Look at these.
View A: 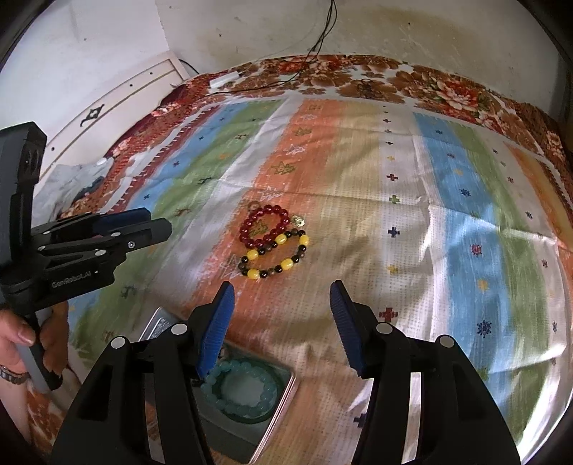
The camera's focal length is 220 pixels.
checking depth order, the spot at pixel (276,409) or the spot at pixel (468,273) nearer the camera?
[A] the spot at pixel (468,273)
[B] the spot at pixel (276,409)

B

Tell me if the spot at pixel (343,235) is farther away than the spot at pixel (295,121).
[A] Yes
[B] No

B

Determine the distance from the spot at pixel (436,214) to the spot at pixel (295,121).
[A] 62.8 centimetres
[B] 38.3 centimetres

B

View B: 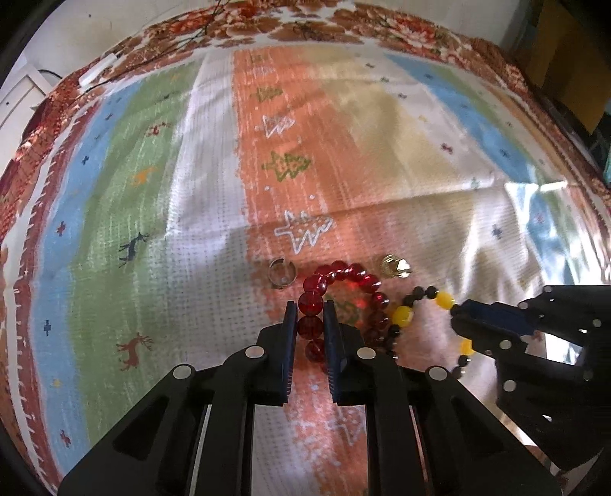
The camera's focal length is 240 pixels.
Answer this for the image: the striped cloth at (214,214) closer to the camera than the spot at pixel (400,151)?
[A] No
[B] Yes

B

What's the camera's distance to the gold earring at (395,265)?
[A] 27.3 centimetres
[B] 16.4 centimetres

B

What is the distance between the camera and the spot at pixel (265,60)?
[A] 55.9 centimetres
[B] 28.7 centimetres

B

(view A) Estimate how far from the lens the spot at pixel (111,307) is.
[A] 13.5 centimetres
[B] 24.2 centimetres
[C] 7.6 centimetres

B

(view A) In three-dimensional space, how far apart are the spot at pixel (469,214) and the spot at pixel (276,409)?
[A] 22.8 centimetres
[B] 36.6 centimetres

B

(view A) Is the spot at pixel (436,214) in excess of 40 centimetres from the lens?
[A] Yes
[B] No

B

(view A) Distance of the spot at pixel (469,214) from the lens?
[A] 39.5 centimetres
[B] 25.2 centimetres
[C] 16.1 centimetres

B

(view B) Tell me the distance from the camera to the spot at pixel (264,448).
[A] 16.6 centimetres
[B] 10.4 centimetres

B

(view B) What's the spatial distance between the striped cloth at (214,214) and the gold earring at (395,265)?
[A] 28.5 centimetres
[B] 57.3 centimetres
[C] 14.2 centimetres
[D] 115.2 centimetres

C

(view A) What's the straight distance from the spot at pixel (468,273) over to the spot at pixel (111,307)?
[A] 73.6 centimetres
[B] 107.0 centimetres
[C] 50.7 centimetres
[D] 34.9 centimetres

C

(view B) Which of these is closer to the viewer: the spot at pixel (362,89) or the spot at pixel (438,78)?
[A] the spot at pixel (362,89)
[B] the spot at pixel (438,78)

A

